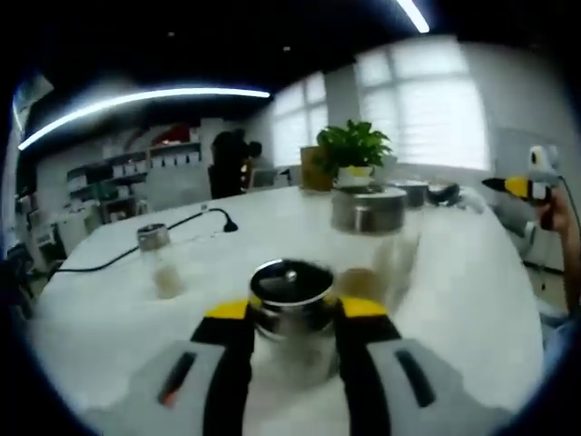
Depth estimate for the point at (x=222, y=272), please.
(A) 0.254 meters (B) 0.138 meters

A

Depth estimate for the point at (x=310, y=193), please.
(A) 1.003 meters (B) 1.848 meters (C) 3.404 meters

A

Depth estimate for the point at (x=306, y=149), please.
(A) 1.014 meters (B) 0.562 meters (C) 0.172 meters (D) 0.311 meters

A

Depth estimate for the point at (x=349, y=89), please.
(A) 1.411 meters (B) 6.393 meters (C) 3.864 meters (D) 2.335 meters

D

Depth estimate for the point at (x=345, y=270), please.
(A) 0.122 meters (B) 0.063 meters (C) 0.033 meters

A

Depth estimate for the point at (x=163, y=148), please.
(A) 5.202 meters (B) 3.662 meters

B

